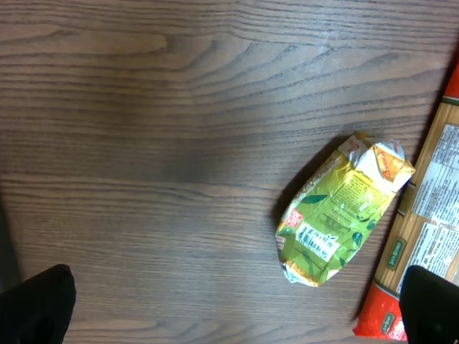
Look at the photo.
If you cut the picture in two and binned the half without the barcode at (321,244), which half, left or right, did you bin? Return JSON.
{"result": "left"}
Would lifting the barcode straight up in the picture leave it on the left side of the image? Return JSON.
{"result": "no"}
